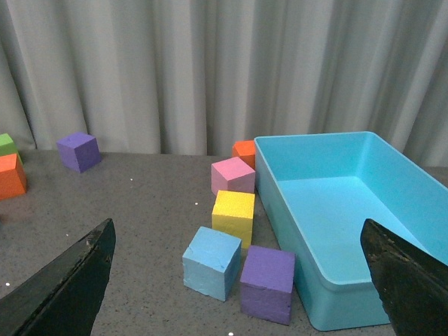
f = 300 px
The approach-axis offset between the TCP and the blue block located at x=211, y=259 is 18.3 cm.
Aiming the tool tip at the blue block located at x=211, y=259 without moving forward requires 0.4 cm left and 22.3 cm down.
